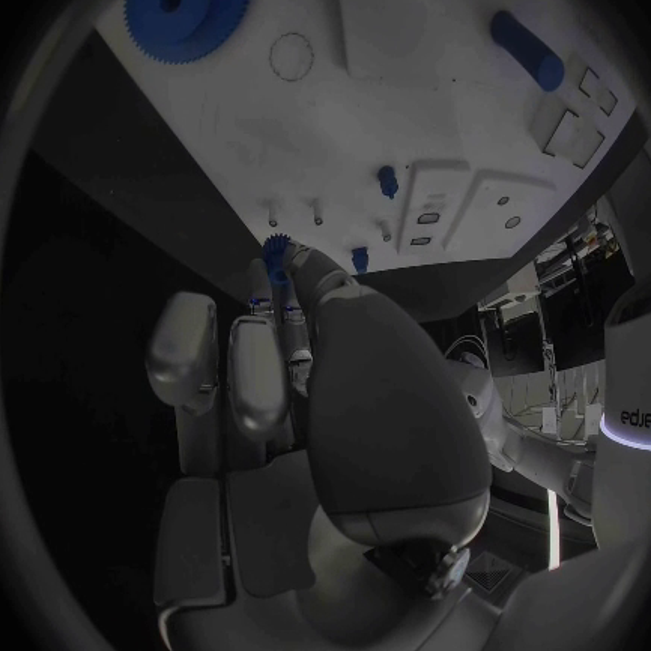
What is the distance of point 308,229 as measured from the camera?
0.202m

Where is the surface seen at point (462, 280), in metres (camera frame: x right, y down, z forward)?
(0.273, -0.073, 0.345)

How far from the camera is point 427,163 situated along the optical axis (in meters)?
0.130

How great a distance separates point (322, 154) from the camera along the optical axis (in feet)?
0.417

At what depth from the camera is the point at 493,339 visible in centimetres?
132.8

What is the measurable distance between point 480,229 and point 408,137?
5.86 inches

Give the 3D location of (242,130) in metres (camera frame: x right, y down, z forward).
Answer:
(-0.054, -0.102, 0.102)

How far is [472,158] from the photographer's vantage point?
0.119 m

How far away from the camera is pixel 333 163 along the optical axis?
0.135 meters

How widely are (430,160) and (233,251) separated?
222 mm

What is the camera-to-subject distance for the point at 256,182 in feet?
0.466

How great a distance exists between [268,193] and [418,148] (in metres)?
0.124

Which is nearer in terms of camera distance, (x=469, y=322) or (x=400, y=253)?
(x=400, y=253)

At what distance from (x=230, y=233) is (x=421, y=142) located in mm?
193

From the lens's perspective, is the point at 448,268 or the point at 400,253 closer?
the point at 400,253

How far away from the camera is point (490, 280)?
34.4cm

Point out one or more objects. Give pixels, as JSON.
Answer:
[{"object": "small blue gear", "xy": [278, 253]}]

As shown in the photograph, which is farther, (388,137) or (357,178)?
(357,178)
